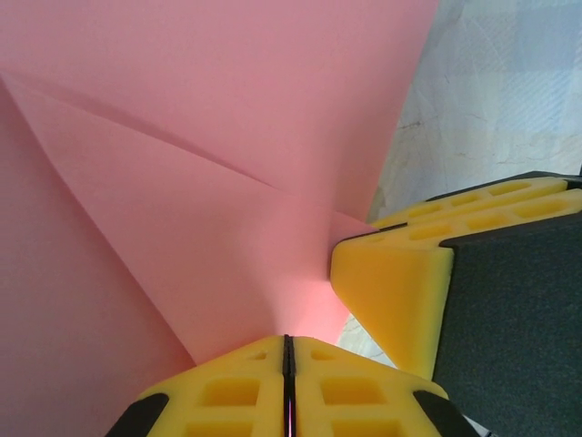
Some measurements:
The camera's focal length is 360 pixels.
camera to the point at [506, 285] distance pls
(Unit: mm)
70 mm
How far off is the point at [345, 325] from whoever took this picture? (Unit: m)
0.122 m
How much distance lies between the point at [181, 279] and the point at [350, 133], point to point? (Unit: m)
0.060 m
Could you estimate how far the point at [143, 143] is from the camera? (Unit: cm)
6.4 cm
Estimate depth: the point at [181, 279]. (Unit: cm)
7.6 cm
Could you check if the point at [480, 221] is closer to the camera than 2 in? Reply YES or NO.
NO
